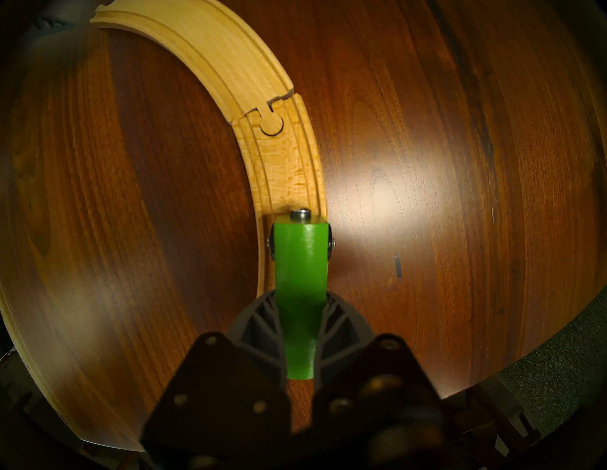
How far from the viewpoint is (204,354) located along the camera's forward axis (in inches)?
2.62

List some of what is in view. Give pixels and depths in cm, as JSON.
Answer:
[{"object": "track", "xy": [286, 164], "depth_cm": 12.2}, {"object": "train", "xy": [301, 282], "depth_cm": 9.9}]

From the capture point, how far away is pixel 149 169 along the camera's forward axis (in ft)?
0.426

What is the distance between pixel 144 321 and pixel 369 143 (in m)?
0.189

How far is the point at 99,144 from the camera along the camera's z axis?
0.410ft

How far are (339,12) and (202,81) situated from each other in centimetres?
9.2

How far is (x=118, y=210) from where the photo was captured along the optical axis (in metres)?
0.133

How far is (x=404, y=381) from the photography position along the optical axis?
0.057 meters

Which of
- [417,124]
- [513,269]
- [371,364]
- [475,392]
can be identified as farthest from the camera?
[475,392]

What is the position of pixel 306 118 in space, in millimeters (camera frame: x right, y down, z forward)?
(2, -61, 118)

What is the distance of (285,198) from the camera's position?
0.410ft

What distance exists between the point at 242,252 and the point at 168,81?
4.46 inches

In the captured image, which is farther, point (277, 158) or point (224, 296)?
point (224, 296)

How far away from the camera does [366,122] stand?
130 millimetres

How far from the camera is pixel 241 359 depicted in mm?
65

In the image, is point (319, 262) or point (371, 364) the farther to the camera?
point (319, 262)

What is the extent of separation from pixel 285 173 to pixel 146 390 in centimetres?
20.1

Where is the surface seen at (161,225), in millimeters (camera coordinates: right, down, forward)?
(-88, -6, 136)
